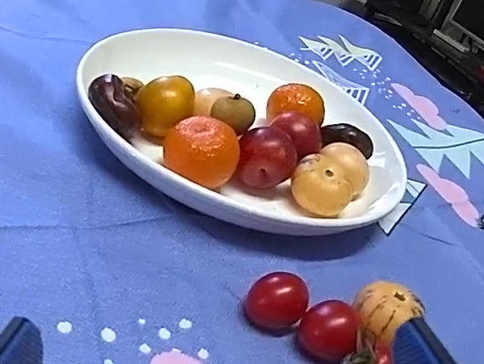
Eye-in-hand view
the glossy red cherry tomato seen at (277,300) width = 32 mm
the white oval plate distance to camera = 435 mm
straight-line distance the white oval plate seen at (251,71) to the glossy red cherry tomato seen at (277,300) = 269 mm
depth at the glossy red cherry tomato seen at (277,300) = 222 mm
